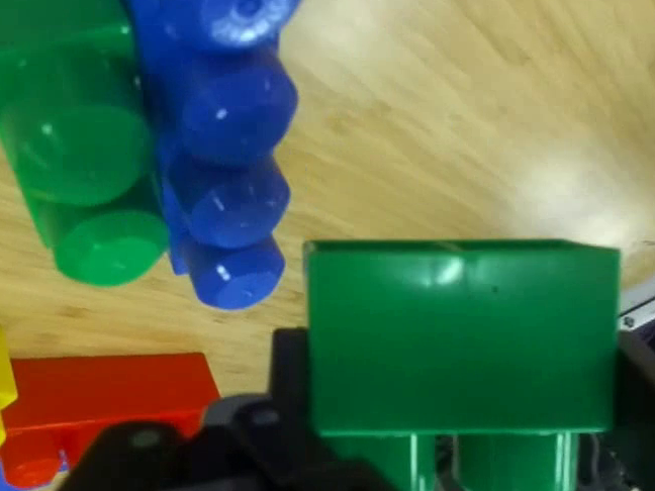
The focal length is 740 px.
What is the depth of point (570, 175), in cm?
45.7
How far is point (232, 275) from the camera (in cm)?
19.2
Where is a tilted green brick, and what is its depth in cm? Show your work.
Pixel: (464, 340)
Endpoints: (311, 377), (614, 377)
Size in pixels = 614 − 311 = 303 px
Physical size ≈ 6.0 cm
Distance = focal length × physical size ÷ size in pixels = 740 × 6.0 ÷ 303 = 14.7 cm
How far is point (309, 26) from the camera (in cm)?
27.0
